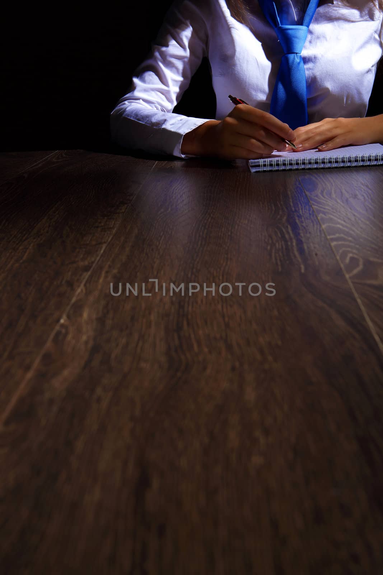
The range from the camera to the pen is 1.02m.
